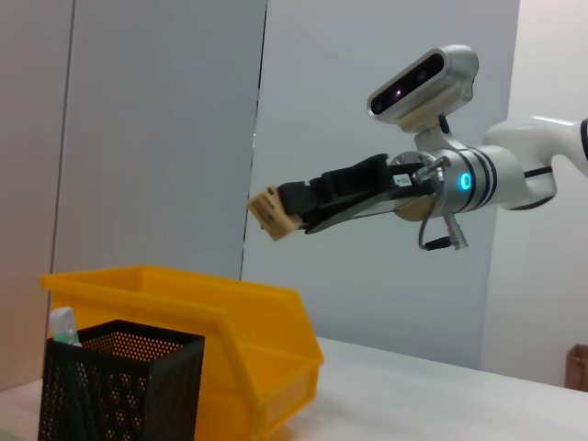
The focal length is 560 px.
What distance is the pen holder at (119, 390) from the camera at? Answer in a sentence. It's roughly 32.1 cm from the lens.
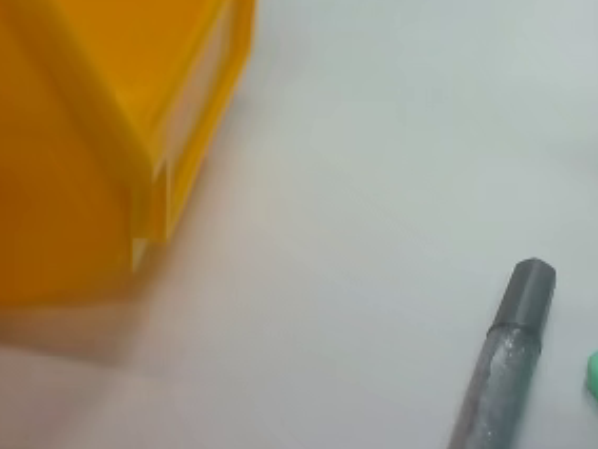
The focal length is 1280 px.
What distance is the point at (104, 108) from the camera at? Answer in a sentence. It's roughly 28.4 cm from the lens.
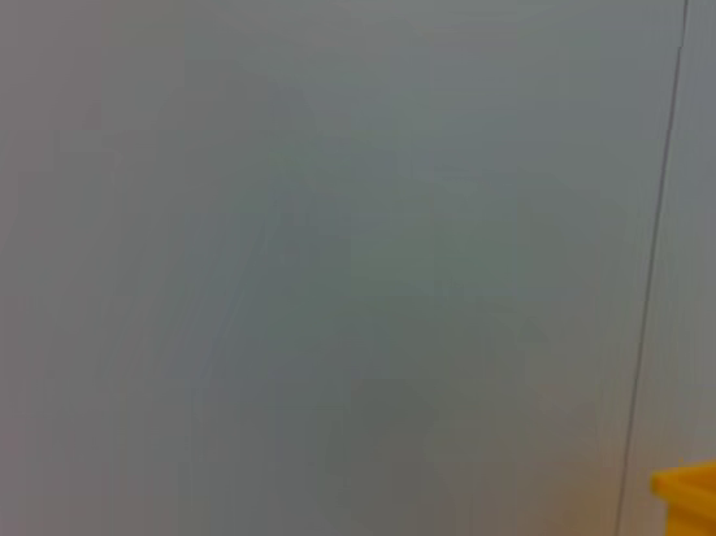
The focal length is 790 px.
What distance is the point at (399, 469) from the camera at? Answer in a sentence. It's roughly 39.5 cm from the lens.
